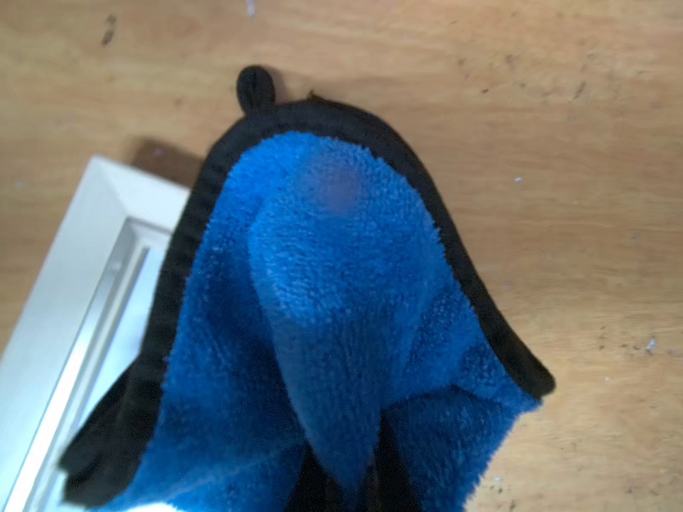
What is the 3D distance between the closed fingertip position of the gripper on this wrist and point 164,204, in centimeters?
10.9

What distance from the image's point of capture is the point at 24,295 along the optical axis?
0.11 meters

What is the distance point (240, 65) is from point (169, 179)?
6.1 centimetres

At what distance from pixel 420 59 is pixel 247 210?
5.05 inches

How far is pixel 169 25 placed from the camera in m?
0.13

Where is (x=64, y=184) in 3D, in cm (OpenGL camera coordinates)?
(-11.8, 2.8, -11.8)

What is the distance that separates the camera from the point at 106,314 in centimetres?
11.5

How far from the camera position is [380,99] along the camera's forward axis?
0.481 feet

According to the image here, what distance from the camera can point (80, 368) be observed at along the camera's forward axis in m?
0.11

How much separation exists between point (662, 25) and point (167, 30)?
29.3cm

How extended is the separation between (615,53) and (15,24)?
1.029ft

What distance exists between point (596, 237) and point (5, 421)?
0.28 meters

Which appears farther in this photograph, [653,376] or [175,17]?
[653,376]

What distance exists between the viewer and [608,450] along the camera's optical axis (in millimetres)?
152

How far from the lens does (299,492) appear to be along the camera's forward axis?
2.43 inches

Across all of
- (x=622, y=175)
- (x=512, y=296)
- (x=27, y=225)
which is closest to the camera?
(x=27, y=225)

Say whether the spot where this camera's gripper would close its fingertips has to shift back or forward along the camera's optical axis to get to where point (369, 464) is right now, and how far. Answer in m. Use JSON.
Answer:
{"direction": "back", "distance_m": 0.029}

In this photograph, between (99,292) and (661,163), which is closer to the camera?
(99,292)

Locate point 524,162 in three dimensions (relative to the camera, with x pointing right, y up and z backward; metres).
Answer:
(0.099, 0.047, -0.158)

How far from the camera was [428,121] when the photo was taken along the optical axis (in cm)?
15.0

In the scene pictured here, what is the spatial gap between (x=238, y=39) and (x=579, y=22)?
199 mm

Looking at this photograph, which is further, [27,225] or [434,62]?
[434,62]

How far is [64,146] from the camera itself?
0.12 meters

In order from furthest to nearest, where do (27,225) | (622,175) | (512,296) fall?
1. (622,175)
2. (512,296)
3. (27,225)

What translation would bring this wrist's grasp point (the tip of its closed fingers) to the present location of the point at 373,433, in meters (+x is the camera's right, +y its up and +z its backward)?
(0.005, 0.012, 0.026)

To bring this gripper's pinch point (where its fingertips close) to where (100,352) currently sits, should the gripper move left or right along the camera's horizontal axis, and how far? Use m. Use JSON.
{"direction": "left", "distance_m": 0.099}

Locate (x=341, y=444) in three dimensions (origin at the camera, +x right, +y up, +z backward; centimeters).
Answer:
(0.0, -3.9, -6.4)
